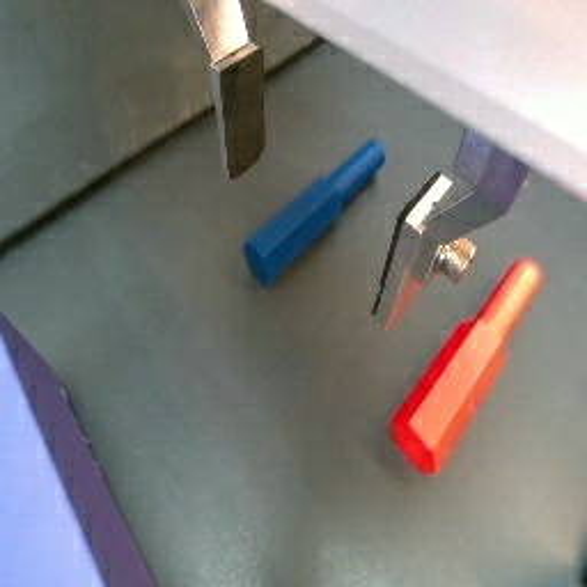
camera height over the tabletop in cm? ~15.8 centimeters
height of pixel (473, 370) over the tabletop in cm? ~2.0 centimeters
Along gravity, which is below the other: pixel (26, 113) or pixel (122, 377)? pixel (122, 377)
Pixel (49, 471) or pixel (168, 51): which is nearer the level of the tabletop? pixel (168, 51)
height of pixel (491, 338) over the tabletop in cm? ~2.0 centimeters
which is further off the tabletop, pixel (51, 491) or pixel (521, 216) pixel (51, 491)
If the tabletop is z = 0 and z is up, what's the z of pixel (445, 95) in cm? ~12.0 centimeters
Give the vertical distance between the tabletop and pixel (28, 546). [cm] ~5.5 centimeters
